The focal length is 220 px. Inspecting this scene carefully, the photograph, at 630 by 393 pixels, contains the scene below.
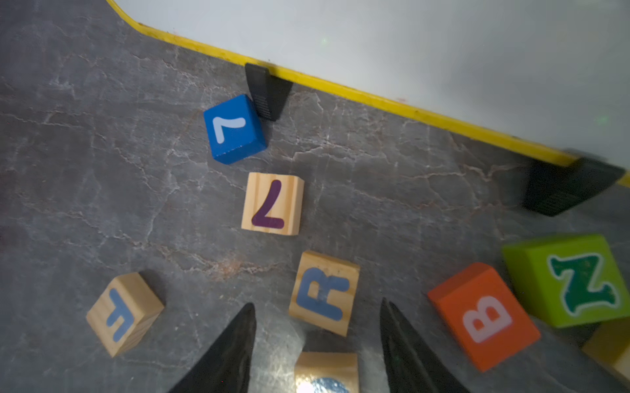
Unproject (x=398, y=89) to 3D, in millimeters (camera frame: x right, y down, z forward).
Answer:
(40, -46, 106)

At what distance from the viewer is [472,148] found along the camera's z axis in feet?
0.38

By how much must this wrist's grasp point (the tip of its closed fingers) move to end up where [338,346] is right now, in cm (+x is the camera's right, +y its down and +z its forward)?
(1.1, 2.4, 1.9)

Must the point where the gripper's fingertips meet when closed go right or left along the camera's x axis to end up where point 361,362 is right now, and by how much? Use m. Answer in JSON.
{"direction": "right", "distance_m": 0.023}

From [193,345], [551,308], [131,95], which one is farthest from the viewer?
[131,95]

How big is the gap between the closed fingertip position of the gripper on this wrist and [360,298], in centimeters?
3.0

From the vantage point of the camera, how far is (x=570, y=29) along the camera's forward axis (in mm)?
67

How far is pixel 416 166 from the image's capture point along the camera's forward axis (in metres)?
0.12

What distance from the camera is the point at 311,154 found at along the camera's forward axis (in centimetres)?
13.1

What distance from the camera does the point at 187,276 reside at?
0.442ft

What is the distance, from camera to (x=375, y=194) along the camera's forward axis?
12.1 cm

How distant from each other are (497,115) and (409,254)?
0.231ft

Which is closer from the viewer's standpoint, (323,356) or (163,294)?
(323,356)

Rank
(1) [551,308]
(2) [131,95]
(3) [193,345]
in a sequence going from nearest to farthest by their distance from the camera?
(1) [551,308] → (3) [193,345] → (2) [131,95]

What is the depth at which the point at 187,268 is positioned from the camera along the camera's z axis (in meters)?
0.14

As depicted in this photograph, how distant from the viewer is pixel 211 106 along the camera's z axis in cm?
14.9

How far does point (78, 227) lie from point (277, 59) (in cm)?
17.6

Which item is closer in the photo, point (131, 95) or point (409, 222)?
point (409, 222)

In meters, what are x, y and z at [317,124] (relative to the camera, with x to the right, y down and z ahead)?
(0.001, -0.038, 0.133)

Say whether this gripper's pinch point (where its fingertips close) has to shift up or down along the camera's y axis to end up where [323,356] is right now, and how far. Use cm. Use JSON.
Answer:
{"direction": "down", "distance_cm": 2.6}

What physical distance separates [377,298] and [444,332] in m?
0.03

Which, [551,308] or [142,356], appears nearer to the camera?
[551,308]

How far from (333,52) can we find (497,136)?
8.3cm

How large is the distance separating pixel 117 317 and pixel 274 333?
0.09 m

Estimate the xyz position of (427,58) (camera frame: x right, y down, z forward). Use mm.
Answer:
(46, -51, 91)

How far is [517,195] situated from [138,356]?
0.23 m

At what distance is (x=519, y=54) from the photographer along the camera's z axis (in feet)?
0.25
